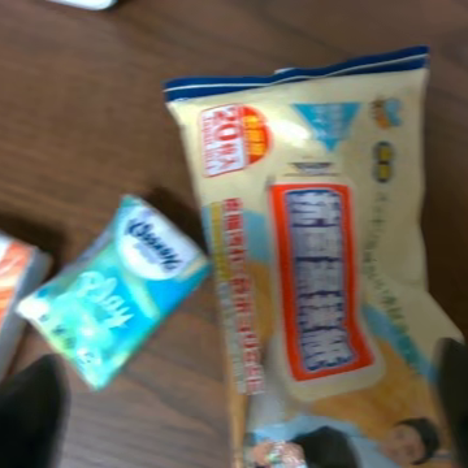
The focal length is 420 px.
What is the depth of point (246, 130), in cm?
19.7
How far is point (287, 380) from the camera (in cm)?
16.4
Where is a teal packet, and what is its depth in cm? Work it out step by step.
Position in the image: (96, 311)
Edges: (56, 350), (176, 227)
Span in pixels = √((176 − 56)² + (350 − 227)²) = 172 px
Physical span ≈ 7.2 cm
Depth = focal length × physical span / span in pixels = 420 × 7.2 / 172 = 17.6 cm
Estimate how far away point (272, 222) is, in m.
0.182
